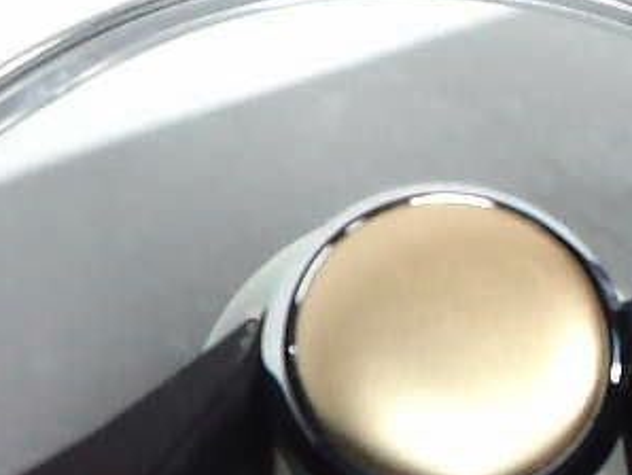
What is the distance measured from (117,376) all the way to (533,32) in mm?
447

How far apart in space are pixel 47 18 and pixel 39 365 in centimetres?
23.5

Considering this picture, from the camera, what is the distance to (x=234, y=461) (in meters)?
0.109

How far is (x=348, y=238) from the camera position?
11.0cm

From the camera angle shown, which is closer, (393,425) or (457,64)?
(393,425)

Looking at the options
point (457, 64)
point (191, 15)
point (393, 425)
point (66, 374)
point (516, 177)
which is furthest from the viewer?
point (457, 64)

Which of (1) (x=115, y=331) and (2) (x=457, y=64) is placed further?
(2) (x=457, y=64)

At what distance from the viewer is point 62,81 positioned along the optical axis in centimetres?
23.0

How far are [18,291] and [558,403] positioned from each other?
2.041 feet

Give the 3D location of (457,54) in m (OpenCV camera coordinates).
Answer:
(0.119, -0.157, 0.807)

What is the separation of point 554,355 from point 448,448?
1.5 cm

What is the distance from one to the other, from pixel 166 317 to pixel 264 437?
54.1 cm

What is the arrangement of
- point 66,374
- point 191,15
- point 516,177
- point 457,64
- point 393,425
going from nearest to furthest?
point 393,425, point 191,15, point 66,374, point 516,177, point 457,64

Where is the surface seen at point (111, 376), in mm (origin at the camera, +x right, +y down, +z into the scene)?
(-123, 83, 622)

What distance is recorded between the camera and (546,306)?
0.102m

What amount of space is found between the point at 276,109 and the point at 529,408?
70.0 cm

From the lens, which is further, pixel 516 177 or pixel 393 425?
pixel 516 177

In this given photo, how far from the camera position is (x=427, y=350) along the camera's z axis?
3.93 inches

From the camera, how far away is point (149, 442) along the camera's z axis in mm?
99

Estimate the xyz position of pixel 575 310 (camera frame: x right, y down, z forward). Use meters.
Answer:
(0.028, 0.008, 0.101)

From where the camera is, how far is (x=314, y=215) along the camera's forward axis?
2.278 ft

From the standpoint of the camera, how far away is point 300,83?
805mm

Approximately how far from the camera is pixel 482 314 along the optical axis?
102 mm
